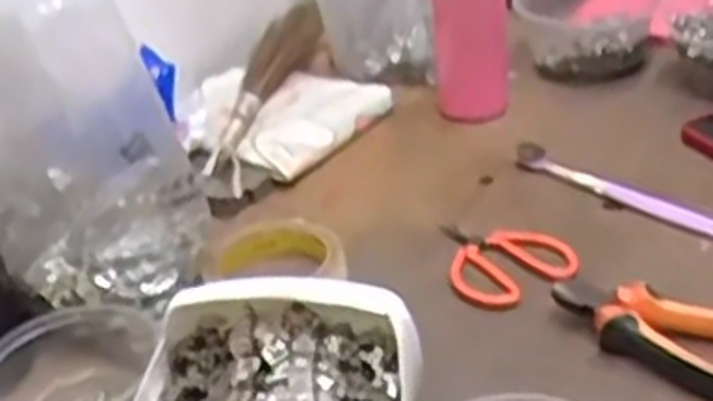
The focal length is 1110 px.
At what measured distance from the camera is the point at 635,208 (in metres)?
0.817

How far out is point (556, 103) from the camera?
1.012m

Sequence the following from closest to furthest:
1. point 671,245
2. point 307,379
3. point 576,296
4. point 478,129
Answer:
point 307,379 → point 576,296 → point 671,245 → point 478,129

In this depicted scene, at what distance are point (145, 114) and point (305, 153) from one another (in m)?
0.211

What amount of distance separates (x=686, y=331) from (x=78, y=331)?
381 millimetres

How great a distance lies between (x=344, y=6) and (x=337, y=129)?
0.159 m

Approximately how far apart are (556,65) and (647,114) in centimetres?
10.0

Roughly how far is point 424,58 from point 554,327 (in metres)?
0.407

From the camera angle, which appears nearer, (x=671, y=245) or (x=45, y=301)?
(x=45, y=301)

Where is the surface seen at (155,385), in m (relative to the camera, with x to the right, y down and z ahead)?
(-0.112, 0.103, 0.626)

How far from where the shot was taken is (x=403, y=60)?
1050mm

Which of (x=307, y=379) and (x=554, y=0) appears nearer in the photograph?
(x=307, y=379)

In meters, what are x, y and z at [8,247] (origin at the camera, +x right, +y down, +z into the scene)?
(-0.231, 0.031, 0.748)

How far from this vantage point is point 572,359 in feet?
2.247

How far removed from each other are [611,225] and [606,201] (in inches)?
0.77

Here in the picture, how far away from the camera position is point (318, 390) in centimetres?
58.3

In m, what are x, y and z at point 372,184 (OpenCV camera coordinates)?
(0.013, -0.013, 0.888)

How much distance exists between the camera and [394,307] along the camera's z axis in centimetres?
60.4

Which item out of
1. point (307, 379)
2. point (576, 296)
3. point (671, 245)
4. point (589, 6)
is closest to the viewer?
point (307, 379)

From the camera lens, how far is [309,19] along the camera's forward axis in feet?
3.581

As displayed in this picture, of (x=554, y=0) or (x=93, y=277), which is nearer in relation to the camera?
(x=93, y=277)

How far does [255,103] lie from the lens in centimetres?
95.1

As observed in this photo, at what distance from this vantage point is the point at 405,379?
0.587 metres
